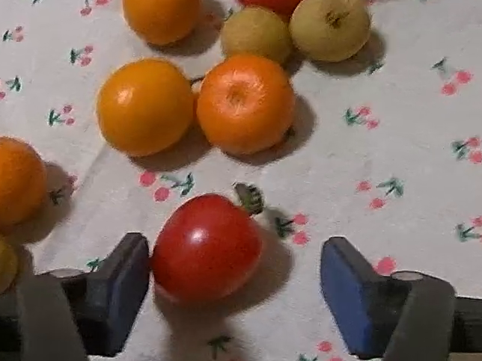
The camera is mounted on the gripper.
[INFO] grip width for the larger red tomato: 1.1 in
